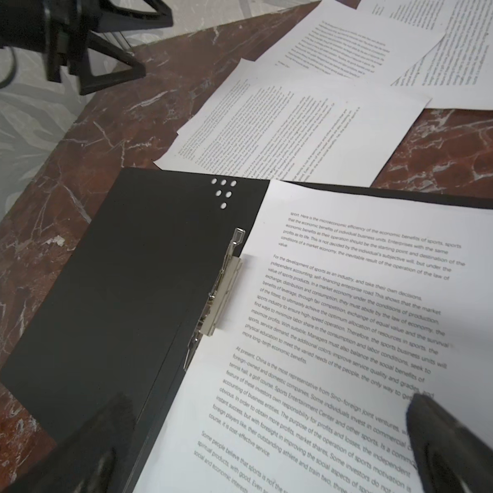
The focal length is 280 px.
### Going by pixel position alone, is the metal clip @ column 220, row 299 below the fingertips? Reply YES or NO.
NO

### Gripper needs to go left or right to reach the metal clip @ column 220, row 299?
Left

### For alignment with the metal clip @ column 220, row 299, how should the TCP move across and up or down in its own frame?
Left: 3.9 cm; down: 6.1 cm

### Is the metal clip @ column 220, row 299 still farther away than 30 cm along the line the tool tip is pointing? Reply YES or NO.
NO

